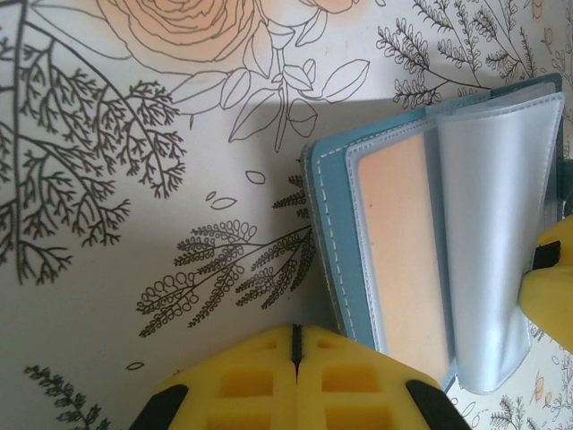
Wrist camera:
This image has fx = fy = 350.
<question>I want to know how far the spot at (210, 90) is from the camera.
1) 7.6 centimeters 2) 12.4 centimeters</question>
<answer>1</answer>
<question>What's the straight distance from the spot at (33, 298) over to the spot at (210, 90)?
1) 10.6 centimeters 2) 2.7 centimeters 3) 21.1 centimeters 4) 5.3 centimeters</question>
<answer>4</answer>
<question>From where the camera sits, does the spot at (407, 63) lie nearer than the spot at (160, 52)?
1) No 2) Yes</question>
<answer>1</answer>
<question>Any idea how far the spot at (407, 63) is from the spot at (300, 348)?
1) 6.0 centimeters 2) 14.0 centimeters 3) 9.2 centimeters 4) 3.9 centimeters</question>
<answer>3</answer>
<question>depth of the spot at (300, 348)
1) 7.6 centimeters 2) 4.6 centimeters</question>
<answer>1</answer>
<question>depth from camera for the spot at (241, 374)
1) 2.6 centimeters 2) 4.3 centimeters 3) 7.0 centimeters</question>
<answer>3</answer>
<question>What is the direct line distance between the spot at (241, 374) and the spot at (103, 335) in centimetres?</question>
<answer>2.9 centimeters</answer>
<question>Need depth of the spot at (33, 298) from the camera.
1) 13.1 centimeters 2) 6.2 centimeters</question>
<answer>2</answer>
